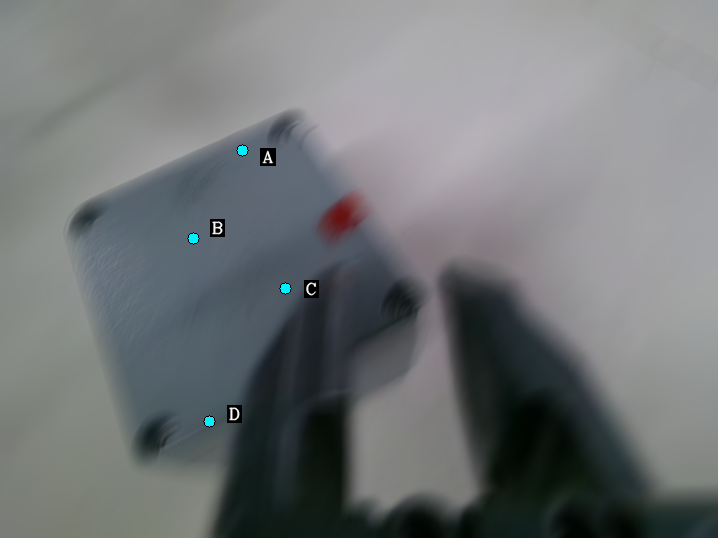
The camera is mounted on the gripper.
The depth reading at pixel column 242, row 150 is 13.7 cm.
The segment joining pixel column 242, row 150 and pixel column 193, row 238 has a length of 3.3 cm.
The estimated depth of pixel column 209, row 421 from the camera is 9.4 cm.
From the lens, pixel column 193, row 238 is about 12.2 cm away.
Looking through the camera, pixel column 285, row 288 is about 11.3 cm away.
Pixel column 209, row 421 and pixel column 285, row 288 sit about 3.6 cm from each other.
